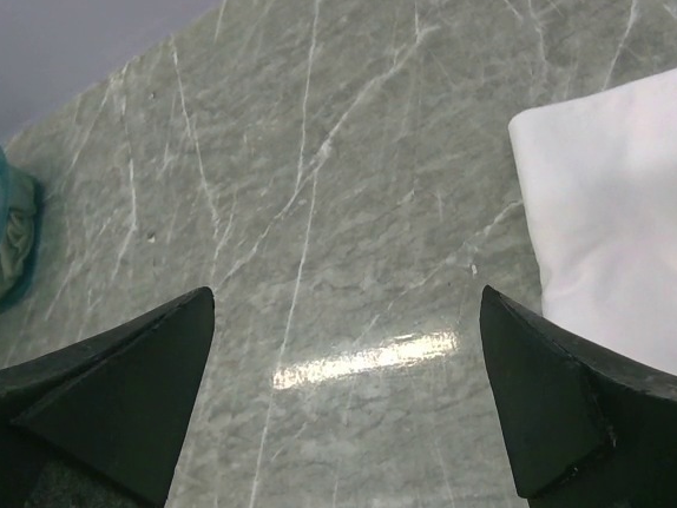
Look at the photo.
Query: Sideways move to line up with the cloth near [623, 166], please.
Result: Right: 167 mm
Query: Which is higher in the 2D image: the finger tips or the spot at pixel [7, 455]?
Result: The finger tips
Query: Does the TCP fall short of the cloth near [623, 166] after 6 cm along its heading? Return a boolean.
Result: True
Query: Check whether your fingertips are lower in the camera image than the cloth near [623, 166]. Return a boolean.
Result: True
